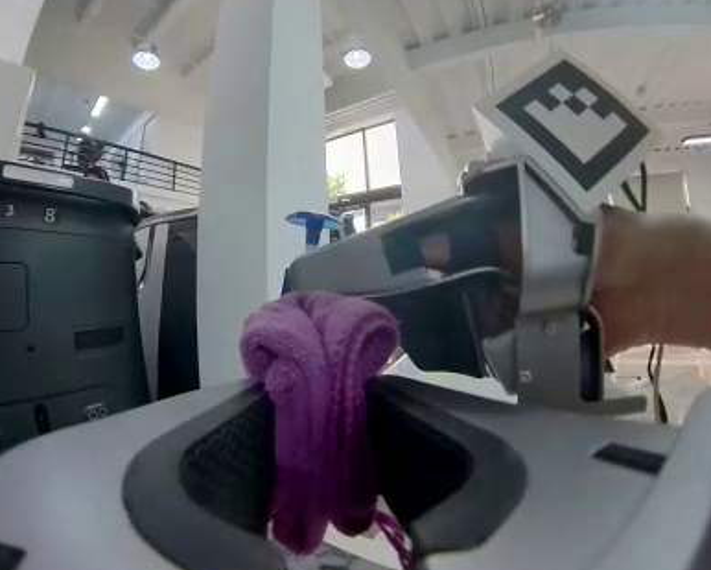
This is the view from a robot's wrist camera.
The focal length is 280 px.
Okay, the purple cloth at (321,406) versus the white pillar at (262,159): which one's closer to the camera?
purple cloth
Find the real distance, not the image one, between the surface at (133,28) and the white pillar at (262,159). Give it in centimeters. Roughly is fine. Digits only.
548
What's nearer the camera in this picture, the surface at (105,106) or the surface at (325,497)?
surface at (325,497)
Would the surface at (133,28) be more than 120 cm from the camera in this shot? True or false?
true
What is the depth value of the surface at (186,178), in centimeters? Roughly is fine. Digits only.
472
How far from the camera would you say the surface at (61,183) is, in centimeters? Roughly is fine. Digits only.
30
